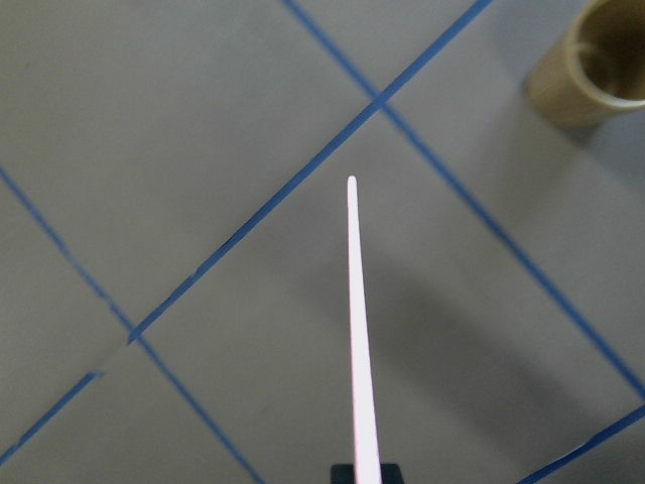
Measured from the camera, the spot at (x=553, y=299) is 457mm away.
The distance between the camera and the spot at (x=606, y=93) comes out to 424mm.
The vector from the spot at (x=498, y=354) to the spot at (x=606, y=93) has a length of 268mm.
